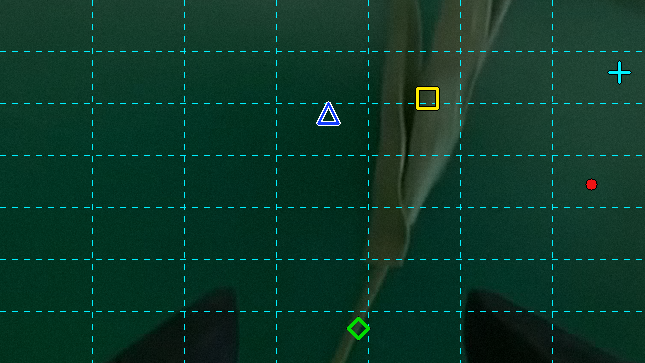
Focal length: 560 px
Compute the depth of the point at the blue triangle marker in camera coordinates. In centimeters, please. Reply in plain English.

The depth is 18.6 cm.

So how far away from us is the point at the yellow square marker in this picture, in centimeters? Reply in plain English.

Maybe 18.6 cm.

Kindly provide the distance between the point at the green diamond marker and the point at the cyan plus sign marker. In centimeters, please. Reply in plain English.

Straight line: 12.3 cm.

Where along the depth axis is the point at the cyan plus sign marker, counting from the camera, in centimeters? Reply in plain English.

I'd estimate 18.5 cm.

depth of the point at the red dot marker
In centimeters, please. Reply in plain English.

It's roughly 19.3 cm from the lens.

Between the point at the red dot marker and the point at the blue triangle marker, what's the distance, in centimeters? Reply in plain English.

Estimated: 9.3 cm.

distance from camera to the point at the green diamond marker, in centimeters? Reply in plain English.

The point at the green diamond marker sits about 20.3 cm away.

